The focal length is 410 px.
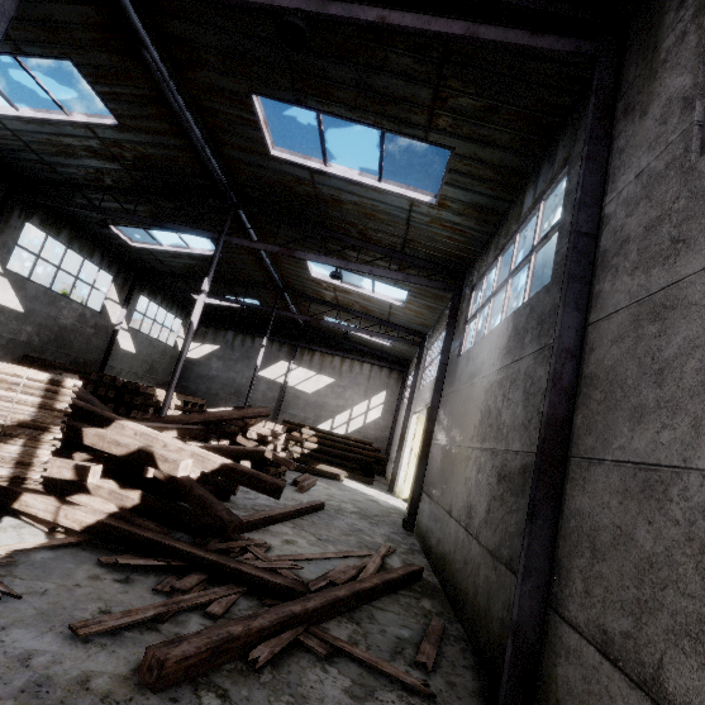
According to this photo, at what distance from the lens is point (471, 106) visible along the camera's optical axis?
698 cm

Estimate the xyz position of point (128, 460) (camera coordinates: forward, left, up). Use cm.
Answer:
(621, 347, -166)

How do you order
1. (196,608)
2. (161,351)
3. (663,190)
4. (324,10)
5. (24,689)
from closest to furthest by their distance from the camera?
(24,689) → (663,190) → (196,608) → (324,10) → (161,351)

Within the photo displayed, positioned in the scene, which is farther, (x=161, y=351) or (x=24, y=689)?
(x=161, y=351)

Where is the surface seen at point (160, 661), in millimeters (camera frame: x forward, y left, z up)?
(3082, 1470, -2352)

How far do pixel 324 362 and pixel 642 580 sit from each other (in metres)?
26.2

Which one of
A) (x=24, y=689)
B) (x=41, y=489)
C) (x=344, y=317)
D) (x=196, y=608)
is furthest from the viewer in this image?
(x=344, y=317)

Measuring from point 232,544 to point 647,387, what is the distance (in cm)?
588

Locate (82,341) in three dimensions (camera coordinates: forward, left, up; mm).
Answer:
(19155, 12924, 558)

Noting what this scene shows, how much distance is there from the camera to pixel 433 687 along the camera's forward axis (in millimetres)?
4091

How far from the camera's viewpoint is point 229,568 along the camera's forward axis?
16.6 feet

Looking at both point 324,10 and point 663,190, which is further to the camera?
point 324,10

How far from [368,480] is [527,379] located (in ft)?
51.6

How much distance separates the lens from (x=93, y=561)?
4.83m

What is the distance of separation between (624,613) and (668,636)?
1.30 feet

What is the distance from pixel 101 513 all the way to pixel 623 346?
21.0ft

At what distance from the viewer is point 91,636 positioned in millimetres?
3488

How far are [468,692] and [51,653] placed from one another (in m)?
3.85

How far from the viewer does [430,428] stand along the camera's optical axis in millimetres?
11891

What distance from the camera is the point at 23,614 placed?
3528 millimetres

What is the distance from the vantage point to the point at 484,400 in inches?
289

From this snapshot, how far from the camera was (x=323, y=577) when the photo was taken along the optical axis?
20.0 ft

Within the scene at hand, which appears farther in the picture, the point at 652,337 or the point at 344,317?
the point at 344,317
